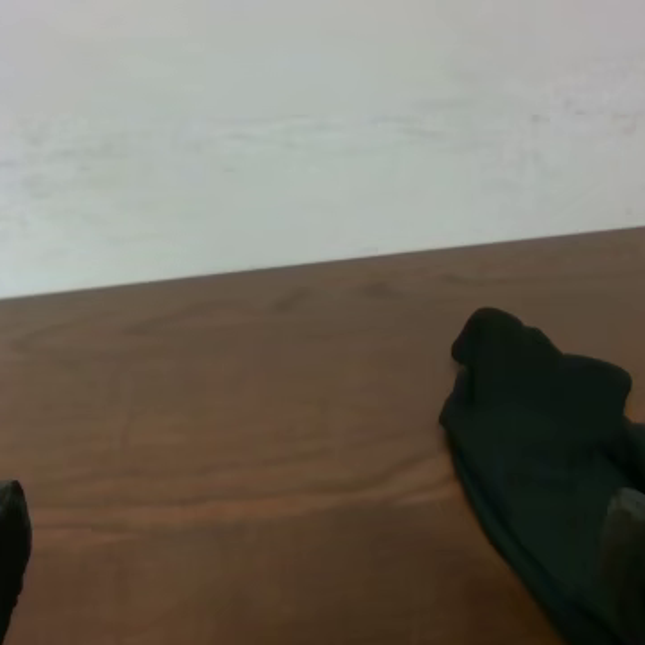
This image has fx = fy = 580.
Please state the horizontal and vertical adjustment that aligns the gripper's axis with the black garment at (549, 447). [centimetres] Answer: right 12.3 cm and down 11.8 cm
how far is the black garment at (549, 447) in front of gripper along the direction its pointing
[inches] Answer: 7.1 in
